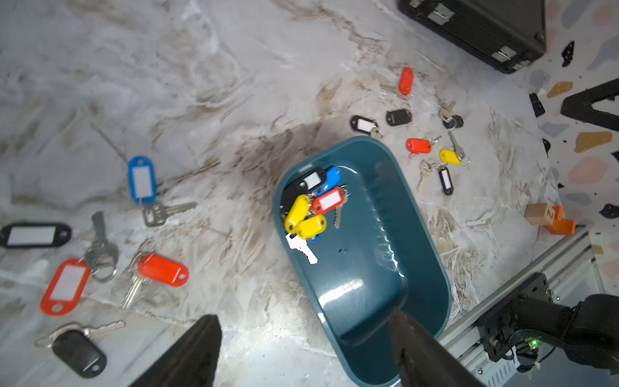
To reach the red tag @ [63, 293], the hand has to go left.
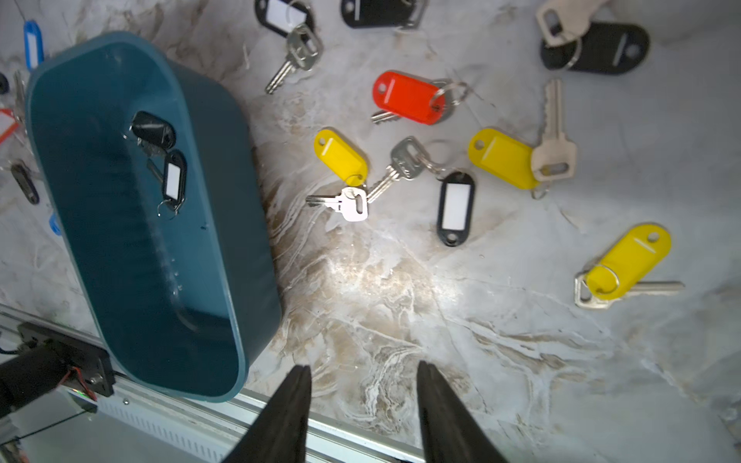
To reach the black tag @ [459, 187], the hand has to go right.
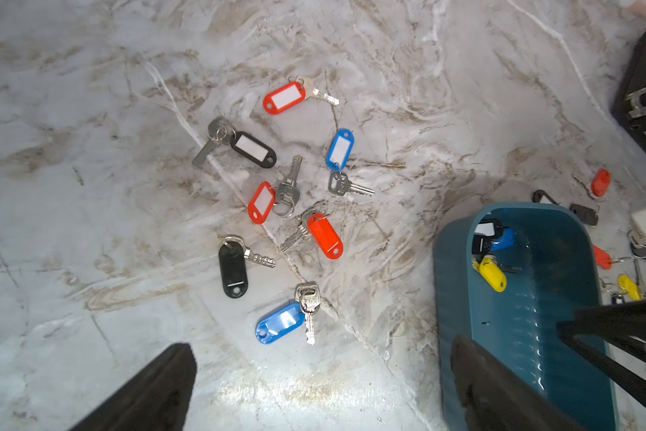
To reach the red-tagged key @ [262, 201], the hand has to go left.
